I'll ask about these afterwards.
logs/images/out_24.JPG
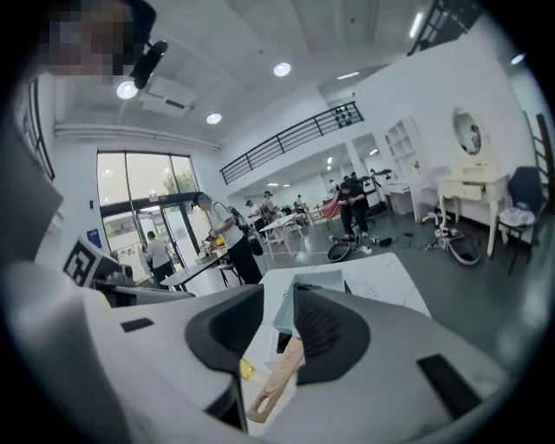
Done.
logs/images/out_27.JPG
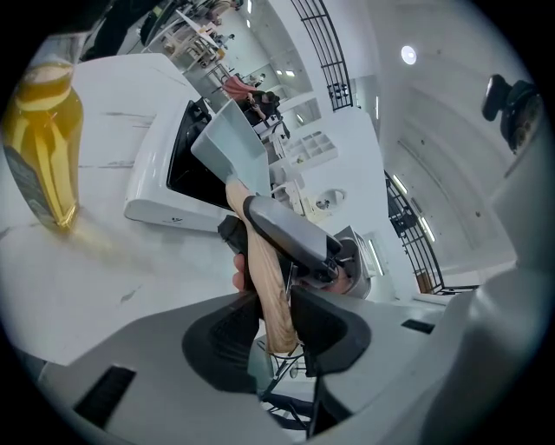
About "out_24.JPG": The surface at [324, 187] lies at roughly 5.15 meters from the camera.
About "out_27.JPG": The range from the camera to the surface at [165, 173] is 0.12 meters.
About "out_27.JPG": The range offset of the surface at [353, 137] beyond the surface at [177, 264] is 2.45 meters.
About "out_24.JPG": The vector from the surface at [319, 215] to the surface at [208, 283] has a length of 3.98 meters.
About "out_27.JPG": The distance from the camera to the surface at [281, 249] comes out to 0.10 meters.
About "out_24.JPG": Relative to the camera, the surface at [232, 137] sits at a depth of 5.00 meters.
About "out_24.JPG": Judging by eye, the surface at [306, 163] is 4.58 meters from the camera.
